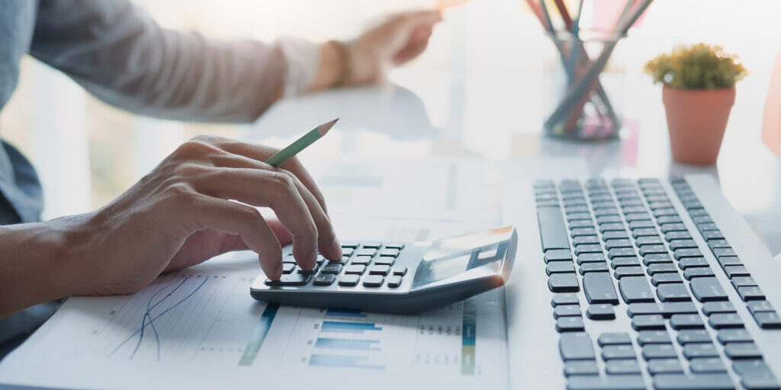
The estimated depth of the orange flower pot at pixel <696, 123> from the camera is 35.8 in.
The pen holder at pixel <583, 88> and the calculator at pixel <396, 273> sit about 15.4 in from each other.
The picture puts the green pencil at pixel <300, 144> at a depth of 27.2 in.
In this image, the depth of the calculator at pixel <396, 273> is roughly 25.4 in.
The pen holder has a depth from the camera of 38.2 in.
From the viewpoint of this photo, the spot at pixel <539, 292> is 24.8 in away.
